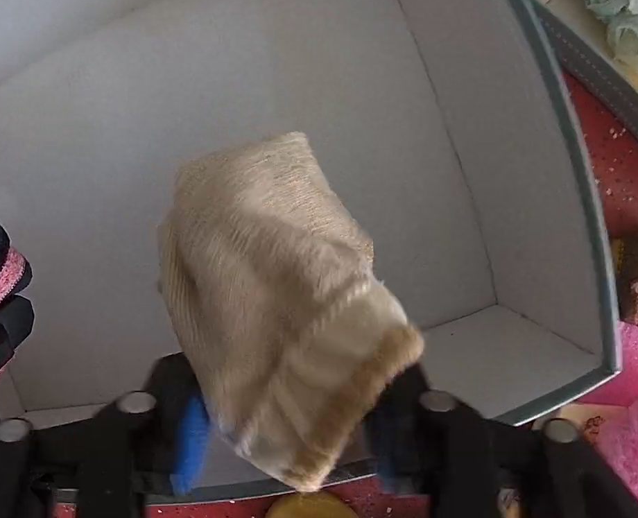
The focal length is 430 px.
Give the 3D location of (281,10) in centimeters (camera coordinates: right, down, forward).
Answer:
(-1.7, -12.1, 18.3)

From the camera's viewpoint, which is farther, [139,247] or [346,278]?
[139,247]

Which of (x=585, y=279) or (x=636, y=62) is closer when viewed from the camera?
(x=585, y=279)

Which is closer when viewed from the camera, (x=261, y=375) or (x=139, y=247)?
(x=261, y=375)

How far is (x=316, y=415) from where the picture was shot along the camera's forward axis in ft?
0.254

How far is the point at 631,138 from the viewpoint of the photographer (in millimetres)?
186

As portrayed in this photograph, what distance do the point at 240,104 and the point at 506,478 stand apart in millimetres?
181

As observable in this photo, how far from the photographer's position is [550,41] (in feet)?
0.556

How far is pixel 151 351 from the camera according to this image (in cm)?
20.2

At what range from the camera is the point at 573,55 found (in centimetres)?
16.6

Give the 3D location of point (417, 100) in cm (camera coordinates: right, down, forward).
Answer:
(4.7, -7.3, 18.6)

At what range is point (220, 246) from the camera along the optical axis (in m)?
0.086

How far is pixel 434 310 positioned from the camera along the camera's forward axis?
19.7 centimetres

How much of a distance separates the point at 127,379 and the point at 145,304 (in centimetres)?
4.5

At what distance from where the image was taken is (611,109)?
0.180m

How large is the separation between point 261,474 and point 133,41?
20.5cm

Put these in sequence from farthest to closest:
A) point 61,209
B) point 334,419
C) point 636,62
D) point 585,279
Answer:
1. point 61,209
2. point 636,62
3. point 585,279
4. point 334,419

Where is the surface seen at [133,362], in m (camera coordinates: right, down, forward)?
(-0.095, 0.056, 0.203)

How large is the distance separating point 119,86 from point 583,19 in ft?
0.832

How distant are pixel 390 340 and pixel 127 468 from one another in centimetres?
5.1

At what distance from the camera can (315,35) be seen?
18.4 cm

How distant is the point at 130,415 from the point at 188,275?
33mm

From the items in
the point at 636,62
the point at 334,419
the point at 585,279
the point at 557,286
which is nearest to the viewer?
the point at 334,419
